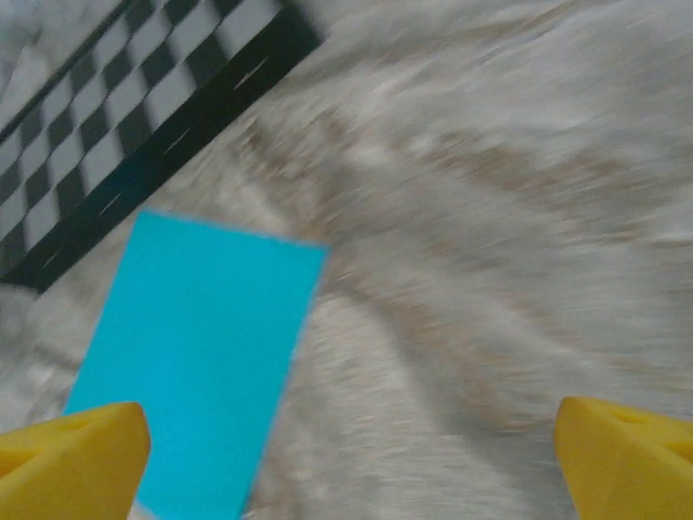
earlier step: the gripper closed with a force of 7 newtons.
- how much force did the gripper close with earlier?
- 7 newtons
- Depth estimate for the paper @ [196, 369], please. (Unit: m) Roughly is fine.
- Approx. 0.29 m
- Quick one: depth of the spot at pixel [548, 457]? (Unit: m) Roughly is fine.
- Approx. 0.18 m
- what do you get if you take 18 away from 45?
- taking 18 away from 45 leaves 27.
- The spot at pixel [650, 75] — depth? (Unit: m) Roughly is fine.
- Approx. 0.20 m
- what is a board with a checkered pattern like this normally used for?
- it's normally used for playing games like chess or checkers.
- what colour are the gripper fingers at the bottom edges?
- yellow
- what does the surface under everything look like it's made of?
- marble or similar stone
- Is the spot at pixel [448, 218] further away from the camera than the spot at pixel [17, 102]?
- No
